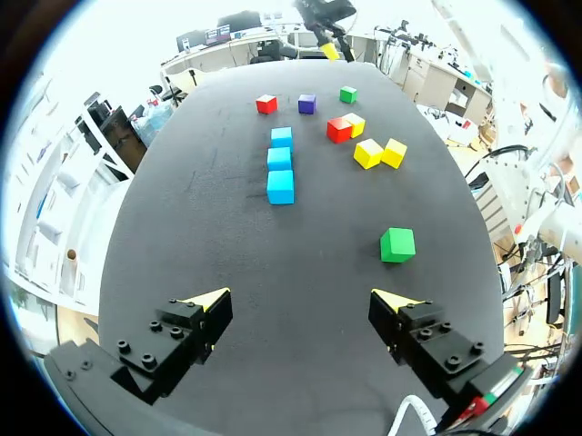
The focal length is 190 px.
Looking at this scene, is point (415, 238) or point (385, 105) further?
point (385, 105)

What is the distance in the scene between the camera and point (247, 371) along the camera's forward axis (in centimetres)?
15.3

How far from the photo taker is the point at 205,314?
0.076 meters

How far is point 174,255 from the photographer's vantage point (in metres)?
0.212

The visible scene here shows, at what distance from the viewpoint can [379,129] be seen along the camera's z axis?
31.9 cm

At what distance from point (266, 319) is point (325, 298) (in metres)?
0.066

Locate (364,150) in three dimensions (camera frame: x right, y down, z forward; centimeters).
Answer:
(9.2, -10.3, 25.0)

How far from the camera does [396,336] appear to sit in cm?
6.9

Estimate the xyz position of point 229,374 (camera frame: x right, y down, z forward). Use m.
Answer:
(-0.077, 0.168, 0.149)

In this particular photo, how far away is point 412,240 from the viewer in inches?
7.27

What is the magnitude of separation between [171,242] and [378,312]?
0.257 metres

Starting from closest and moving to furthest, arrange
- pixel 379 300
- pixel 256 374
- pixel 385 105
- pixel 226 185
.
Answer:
pixel 379 300 → pixel 256 374 → pixel 226 185 → pixel 385 105

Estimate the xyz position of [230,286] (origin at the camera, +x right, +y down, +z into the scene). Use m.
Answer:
(-0.078, 0.072, 0.196)

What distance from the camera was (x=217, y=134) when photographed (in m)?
0.321

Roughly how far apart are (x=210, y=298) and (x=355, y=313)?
15.0 cm

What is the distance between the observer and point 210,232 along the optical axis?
0.226 m

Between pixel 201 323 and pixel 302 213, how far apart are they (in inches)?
7.15

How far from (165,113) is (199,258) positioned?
2013 millimetres

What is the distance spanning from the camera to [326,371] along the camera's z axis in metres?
0.152

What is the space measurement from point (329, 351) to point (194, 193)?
275 mm

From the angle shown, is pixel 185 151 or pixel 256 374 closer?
pixel 256 374

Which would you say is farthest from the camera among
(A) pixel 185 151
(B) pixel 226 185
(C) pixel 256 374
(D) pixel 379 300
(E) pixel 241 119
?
(E) pixel 241 119

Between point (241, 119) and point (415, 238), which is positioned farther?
point (241, 119)
